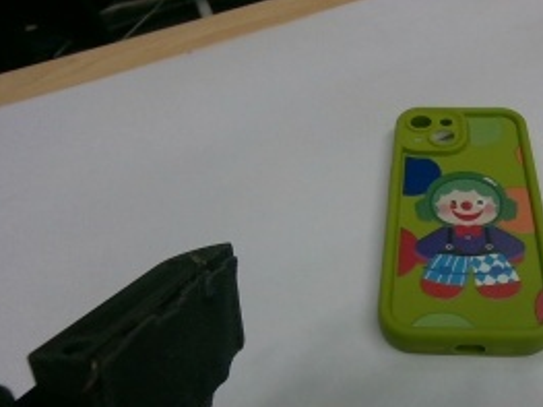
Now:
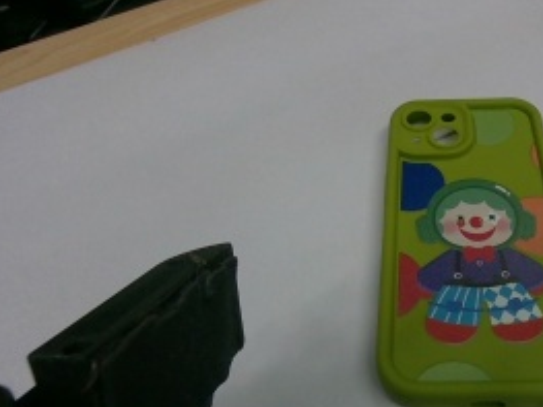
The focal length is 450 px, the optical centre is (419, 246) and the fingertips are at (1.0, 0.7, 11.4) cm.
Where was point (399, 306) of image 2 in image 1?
[398, 269]
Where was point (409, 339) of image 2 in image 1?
[406, 295]
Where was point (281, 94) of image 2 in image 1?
[300, 101]
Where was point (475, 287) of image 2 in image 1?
[463, 256]
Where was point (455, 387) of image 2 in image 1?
[443, 332]
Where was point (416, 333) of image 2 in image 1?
[412, 290]
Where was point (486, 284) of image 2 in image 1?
[473, 253]
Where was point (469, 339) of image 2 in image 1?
[457, 296]
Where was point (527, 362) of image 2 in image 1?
[504, 315]
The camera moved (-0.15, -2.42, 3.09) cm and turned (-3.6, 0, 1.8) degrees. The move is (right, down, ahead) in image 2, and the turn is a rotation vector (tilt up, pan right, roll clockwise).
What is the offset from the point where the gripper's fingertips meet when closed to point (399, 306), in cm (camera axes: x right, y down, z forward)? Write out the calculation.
Same point in image 1: (398, 269)
Lens distortion: small
With the camera's turn undone = (398, 269) rotated by (3.6, 0, -1.8) degrees = (398, 241)
Shift in y = 241 - 306 = -65 px
Pixels from centre = 241 - 246 = -5 px
Depth = (focal length × move down - pixels from centre × move ahead) / shift = (450 × (-2.42) - (-5) × 3.09) / (-65) = (-1089 - (-15.45)) / (-65) = -1073.55 / (-65) = 16.5 cm
Right of the camera = (x - centre x) × depth / focal length = (399 - 419) × 16.5 / 450 = -0.7 cm
Down from the camera = (y - centre y) × depth / focal length = (306 - 246) × 16.5 / 450 = 2.2 cm
Offset = (right, down, depth) - fingertips = (-0.7, 2.2, 16.5) - (1.0, 0.7, 11.4) = (-1.7, 1.5, 5.1) cm
Between the fingers? no
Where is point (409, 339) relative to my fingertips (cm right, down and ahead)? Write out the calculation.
Same point in image 1: (406, 295)
Lens distortion: small
With the camera's turn undone = (406, 295) rotated by (3.6, 0, -1.8) degrees = (407, 267)
Shift in y = 267 - 339 = -72 px
Pixels from centre = 267 - 246 = 21 px
Depth = (focal length × move down - pixels from centre × move ahead) / shift = (450 × (-2.42) - 21 × 3.09) / (-72) = (-1089 - 64.89) / (-72) = -1153.89 / (-72) = 16.0 cm
Right of the camera = (x - centre x) × depth / focal length = (409 - 419) × 16.0 / 450 = -0.4 cm
Down from the camera = (y - centre y) × depth / focal length = (339 - 246) × 16.0 / 450 = 3.3 cm
Offset = (right, down, depth) - fingertips = (-0.4, 3.3, 16.0) - (1.0, 0.7, 11.4) = (-1.4, 2.6, 4.6) cm
Between the fingers? no
